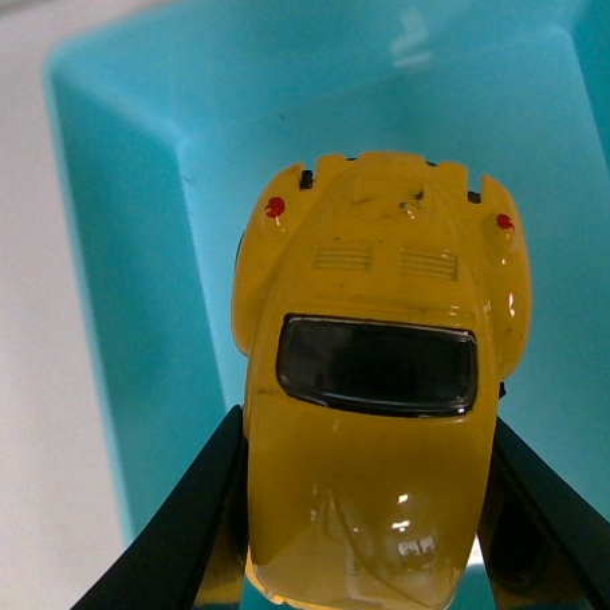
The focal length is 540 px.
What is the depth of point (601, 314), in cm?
26.1
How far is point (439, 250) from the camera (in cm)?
7.4
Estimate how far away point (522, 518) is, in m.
0.072
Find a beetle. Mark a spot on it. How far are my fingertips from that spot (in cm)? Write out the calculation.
Where the fingertips would meet: at (346, 408), depth ≈ 10.2 cm
Beetle: at (374, 369), depth ≈ 7.0 cm
Ahead = object depth - fingertip depth = 7.0 - 10.2 = -3.2 cm
Right of the fingertips ≈ 0.1 cm
Down from the fingertips ≈ -1.2 cm
Straight-line distance = sqrt(ahead^2 + right^2 + down^2) = sqrt((-3.2)^2 + 0.1^2 + (-1.2)^2) = 3.4 cm
